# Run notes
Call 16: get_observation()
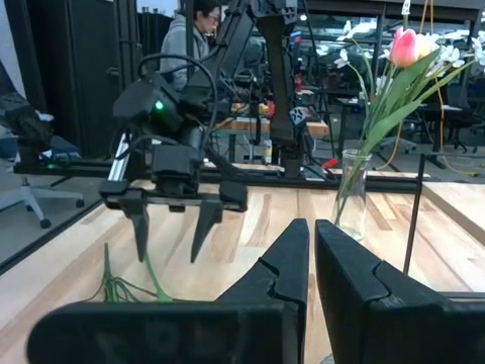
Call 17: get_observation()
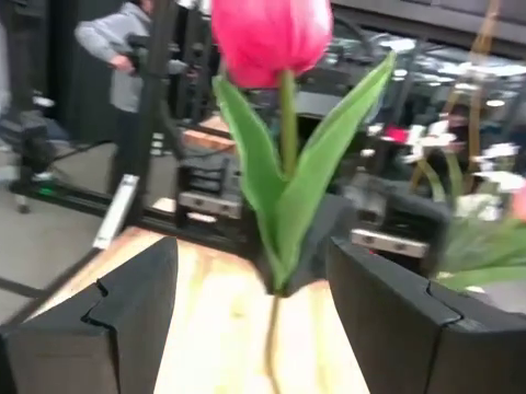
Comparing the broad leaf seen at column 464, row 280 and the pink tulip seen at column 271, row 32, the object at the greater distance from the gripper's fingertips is the broad leaf.
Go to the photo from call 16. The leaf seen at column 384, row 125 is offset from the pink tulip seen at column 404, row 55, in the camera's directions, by 0.7 centimeters left, 7.6 centimeters down and 6.1 centimeters forward.
